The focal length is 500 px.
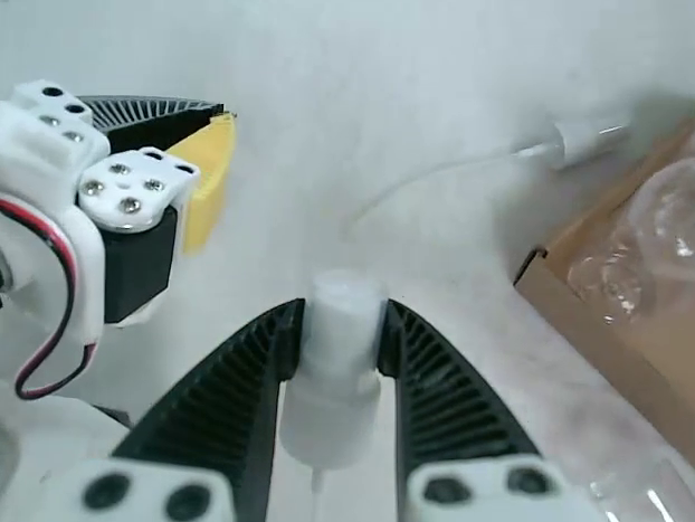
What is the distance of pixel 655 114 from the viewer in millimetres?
279

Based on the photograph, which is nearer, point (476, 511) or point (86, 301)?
point (476, 511)

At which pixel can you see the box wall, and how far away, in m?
[583, 312], 0.211 m

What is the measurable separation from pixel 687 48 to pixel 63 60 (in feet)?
1.27

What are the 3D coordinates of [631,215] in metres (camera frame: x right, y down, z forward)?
(0.141, -0.023, 0.247)

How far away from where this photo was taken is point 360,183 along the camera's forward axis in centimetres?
27.7

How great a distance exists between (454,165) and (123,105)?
0.557 feet

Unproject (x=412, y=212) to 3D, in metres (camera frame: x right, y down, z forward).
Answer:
(0.035, -0.026, 0.268)

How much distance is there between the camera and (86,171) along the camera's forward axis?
0.13m

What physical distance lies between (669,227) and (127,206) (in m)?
0.24

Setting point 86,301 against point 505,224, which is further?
point 505,224

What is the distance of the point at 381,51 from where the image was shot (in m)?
0.31

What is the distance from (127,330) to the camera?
0.26 m

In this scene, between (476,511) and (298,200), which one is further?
(298,200)

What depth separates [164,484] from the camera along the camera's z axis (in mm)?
73

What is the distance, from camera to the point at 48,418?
0.23m

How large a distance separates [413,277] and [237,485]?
0.18 metres

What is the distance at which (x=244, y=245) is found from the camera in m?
0.27
